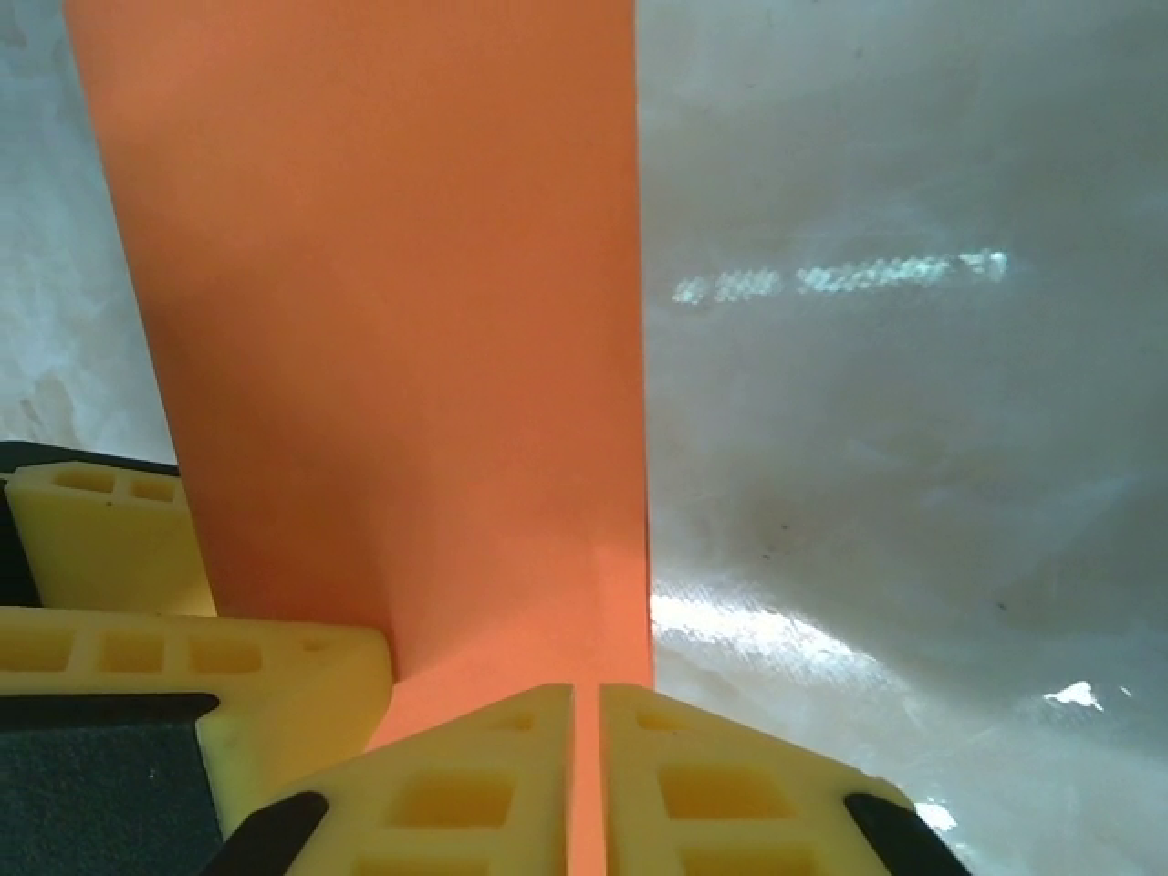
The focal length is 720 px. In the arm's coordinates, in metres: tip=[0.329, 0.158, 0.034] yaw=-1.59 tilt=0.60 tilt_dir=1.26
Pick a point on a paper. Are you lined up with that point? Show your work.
Paper: at (382, 329)
Going straight down, the gripper lands at: (675, 631)
Gap right in the picture ≈ -0.043 m
Gap up in the picture ≈ 0.047 m
Picture right, in the arm's axes = (cos(yaw), sin(yaw)) = (cos(-1.59), sin(-1.59)) = (-0.019, -1.000)
Picture up, in the arm's axes = (-sin(yaw), cos(yaw)) = (1.000, -0.019)
Move = gap right · picture right + gap up · picture up = -0.043 · (-0.019, -1.000) + 0.047 · (1.000, -0.019) = (0.048, 0.042) m
Goal = tip + move = (0.329, 0.158) + (0.048, 0.042) = (0.377, 0.200) m
Length of the move = √(0.048² + 0.042²) = 0.064 m
Lined up (within 0.02 m)? 0.064 ≥ 0.02, so no
